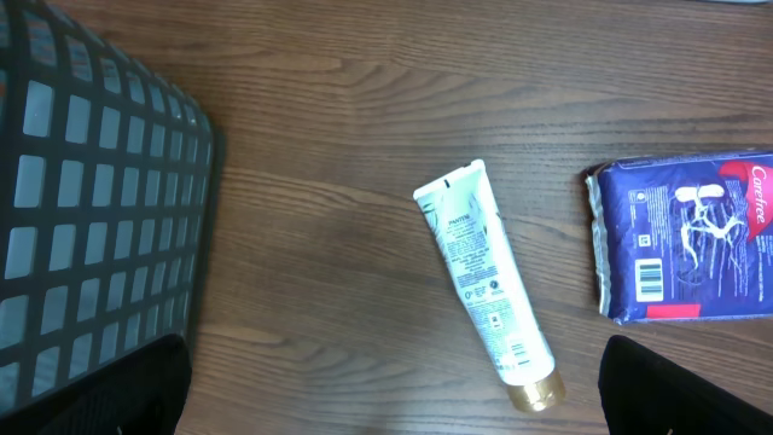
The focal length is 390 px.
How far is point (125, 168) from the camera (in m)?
0.255
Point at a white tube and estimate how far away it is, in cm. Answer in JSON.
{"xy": [454, 199], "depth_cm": 34.7}
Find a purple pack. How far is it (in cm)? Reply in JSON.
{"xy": [683, 207], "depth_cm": 29.0}
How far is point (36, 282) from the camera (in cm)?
20.7
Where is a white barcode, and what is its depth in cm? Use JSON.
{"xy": [647, 265], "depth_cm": 29.8}
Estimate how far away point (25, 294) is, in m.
0.202
